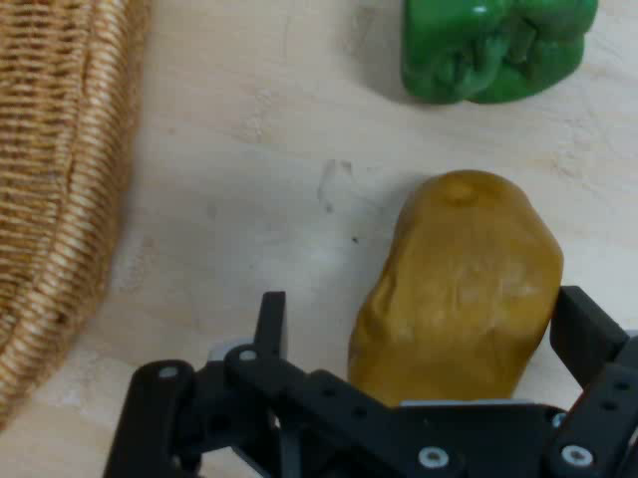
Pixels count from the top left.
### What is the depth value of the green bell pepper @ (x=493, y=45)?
19.8 centimetres

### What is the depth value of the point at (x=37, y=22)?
24.5 centimetres

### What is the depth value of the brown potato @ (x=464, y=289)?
17.1 centimetres

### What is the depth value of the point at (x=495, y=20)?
18.6 centimetres

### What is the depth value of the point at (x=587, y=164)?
23.0 centimetres

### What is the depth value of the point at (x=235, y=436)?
13.4 centimetres

